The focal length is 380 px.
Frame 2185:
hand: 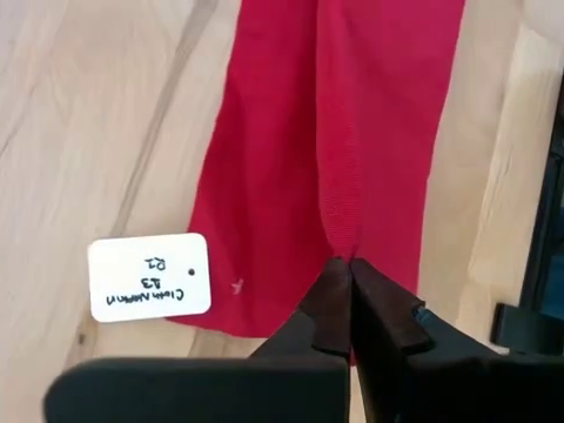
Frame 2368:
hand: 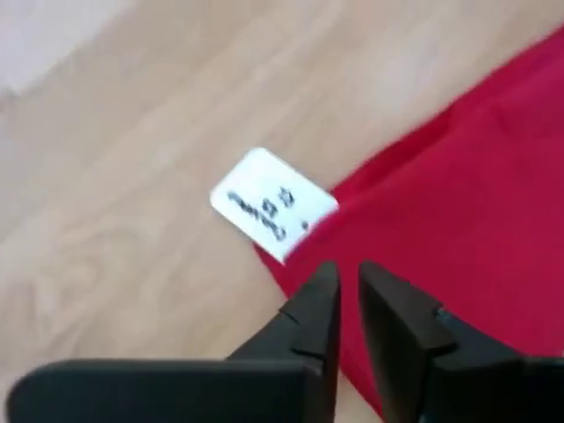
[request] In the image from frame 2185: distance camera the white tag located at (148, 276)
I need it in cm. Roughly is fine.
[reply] Maybe 17 centimeters.
